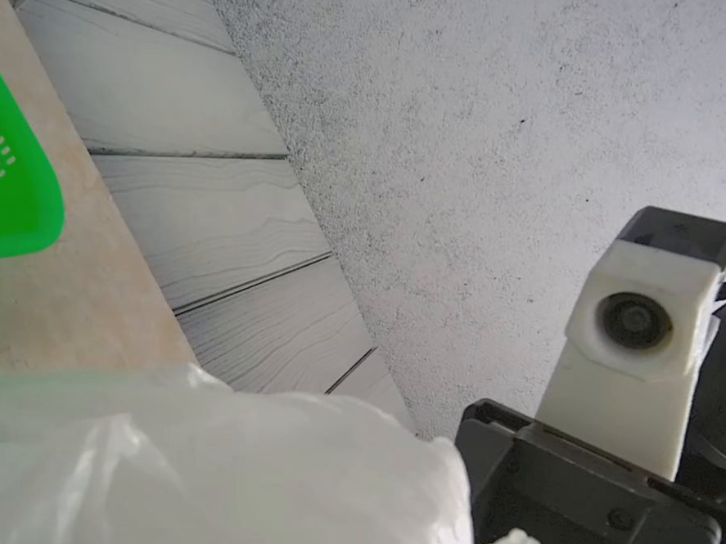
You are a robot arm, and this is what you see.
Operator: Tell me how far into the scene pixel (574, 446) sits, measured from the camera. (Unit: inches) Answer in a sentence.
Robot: Relative to the camera, pixel (574, 446) sits at a depth of 8.4 inches.
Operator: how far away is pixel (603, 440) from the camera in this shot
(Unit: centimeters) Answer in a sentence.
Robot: Seen from the camera, pixel (603, 440) lies at a depth of 21.2 centimeters.
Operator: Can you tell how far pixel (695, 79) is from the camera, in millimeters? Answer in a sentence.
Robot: Pixel (695, 79) has a depth from the camera of 673 millimeters.
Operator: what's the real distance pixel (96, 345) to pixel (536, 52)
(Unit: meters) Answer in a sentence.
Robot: A string stretched from pixel (96, 345) to pixel (536, 52) would measure 0.569 meters.
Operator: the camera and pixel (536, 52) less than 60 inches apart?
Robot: Yes.
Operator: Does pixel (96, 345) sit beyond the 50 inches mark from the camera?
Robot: No.
